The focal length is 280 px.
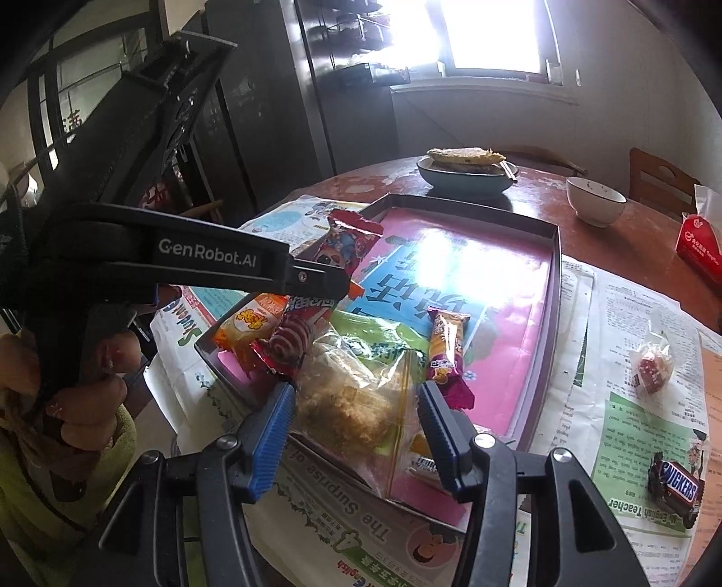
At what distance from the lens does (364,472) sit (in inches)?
3.97

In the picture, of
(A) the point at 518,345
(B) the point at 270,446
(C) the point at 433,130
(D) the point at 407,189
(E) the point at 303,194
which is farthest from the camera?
(C) the point at 433,130

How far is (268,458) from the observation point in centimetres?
7.7

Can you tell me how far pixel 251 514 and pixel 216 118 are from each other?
148.1cm

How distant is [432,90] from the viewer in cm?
97.4

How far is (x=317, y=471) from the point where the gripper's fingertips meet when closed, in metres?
0.067

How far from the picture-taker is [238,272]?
0.083 metres

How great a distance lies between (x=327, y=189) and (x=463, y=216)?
36.3 centimetres

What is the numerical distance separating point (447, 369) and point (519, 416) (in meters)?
0.057

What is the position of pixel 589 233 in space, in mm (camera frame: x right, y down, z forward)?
(346, -123, 293)

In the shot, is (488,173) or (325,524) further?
(488,173)

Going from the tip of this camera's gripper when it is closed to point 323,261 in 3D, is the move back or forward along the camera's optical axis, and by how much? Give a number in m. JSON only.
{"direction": "forward", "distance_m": 0.034}

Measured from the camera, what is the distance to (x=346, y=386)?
0.363ft

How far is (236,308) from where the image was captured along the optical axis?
21.9 centimetres

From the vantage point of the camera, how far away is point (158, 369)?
243 millimetres

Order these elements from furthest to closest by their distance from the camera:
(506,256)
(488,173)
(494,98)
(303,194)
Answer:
(494,98), (303,194), (488,173), (506,256)

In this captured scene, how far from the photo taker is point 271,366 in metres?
0.145

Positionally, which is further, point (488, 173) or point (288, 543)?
point (488, 173)

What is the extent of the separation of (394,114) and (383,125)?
15.3 centimetres

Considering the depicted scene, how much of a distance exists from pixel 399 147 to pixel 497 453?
1528 millimetres

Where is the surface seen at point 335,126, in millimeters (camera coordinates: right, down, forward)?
(-85, -708, 861)

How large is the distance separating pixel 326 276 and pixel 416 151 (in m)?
1.414

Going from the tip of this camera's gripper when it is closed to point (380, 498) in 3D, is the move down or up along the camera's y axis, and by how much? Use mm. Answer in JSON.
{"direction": "down", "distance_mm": 42}

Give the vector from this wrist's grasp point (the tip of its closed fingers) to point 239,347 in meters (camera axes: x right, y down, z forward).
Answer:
(-0.074, -0.017, 0.030)

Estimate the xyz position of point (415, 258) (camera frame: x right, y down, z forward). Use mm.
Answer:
(59, -59, 277)

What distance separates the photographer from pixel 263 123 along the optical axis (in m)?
0.848

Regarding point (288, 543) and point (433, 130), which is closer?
point (288, 543)
